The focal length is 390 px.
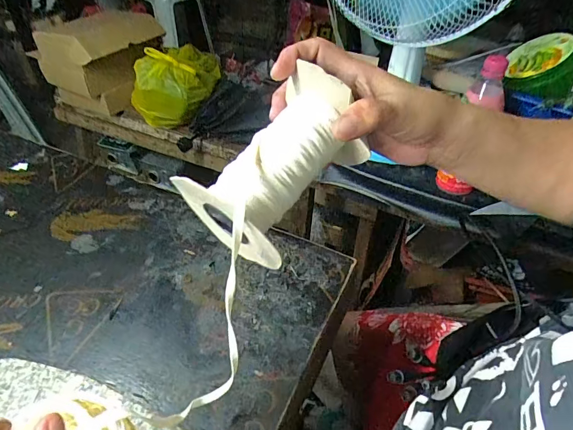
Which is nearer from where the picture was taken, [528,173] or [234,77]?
[528,173]

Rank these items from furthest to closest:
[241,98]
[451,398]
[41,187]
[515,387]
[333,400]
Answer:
[241,98] → [333,400] → [41,187] → [451,398] → [515,387]

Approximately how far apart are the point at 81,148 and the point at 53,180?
1137 mm

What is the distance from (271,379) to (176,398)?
0.261ft

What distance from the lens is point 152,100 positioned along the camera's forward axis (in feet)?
3.53

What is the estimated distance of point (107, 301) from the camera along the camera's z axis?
1.277 feet

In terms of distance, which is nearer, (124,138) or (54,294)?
(54,294)

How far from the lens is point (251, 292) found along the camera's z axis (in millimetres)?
393

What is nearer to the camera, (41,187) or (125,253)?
(125,253)

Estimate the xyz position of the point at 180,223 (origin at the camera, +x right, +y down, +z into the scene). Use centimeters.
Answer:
(-12.7, 1.0, 46.5)

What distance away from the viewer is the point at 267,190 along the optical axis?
9.44 inches

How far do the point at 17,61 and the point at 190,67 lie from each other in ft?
6.16

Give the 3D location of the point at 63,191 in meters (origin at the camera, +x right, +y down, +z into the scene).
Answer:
(-0.297, -0.032, 0.516)

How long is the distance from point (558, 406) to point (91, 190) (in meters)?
0.53

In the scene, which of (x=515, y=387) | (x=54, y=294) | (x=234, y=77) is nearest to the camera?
(x=515, y=387)

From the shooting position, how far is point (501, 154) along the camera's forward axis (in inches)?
12.04

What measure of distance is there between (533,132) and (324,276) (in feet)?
0.74

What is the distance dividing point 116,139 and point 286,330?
3.950 ft

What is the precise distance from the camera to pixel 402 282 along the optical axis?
1029 millimetres

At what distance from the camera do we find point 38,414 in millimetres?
294

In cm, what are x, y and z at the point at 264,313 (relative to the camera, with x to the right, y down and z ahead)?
(-2.2, 9.5, 37.4)

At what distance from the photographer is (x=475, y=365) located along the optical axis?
14.36 inches

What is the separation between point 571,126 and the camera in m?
0.33
